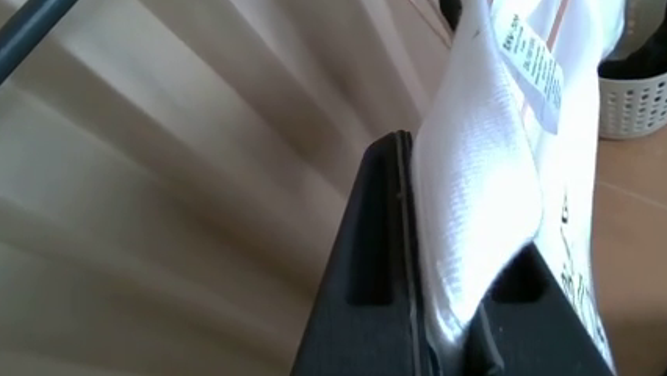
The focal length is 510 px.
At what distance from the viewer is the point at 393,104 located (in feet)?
3.548

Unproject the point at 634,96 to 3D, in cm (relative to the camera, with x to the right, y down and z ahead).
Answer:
(69.3, -21.0, 109.8)

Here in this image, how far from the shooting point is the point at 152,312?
87.3 centimetres

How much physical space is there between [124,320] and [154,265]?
97 mm

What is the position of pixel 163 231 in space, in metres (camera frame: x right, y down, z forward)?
(-0.252, 0.064, 0.799)

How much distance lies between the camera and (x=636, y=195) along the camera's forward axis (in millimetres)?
1269

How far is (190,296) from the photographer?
92.2 centimetres

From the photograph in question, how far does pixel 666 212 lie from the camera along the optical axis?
1.215 meters

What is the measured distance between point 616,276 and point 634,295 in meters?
0.061

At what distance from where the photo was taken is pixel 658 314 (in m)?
1.128

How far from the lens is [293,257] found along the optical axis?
3.530 feet

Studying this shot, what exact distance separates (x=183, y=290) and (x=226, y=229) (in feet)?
0.411

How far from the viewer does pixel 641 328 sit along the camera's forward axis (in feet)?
3.712

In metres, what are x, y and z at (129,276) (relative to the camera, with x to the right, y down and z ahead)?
(-0.299, 0.131, 0.791)

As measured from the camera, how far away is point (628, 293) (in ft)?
3.858

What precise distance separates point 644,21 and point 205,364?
1.266 meters
